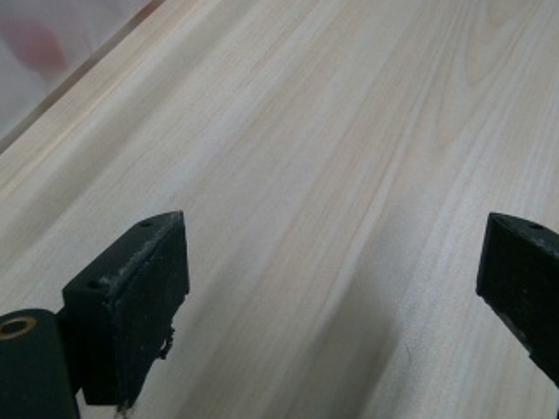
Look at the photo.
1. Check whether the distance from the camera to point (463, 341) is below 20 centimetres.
Yes.
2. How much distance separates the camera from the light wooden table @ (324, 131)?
About 15.0 centimetres.
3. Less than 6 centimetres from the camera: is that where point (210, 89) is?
No.
